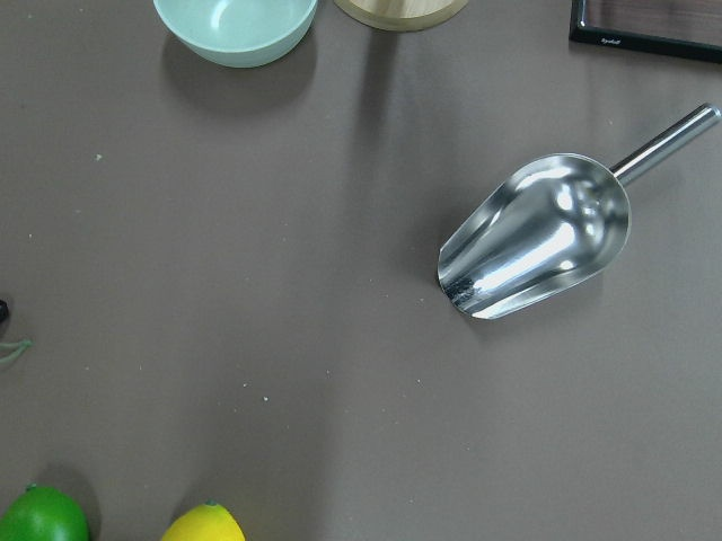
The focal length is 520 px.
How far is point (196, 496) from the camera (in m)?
0.386
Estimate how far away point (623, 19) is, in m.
0.442
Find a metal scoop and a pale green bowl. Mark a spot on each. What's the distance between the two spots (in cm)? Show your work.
Metal scoop: at (553, 225), depth ≈ 40.1 cm
Pale green bowl: at (231, 33), depth ≈ 46.0 cm
Gap across the image ≈ 31.5 cm
Depth gap = 46.0 − 40.1 = 5.9 cm
Straight-line distance = √(gap across the image² + depth gap²) = √(31.5² + 5.9²) = 32.0 cm
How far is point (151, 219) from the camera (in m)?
0.429
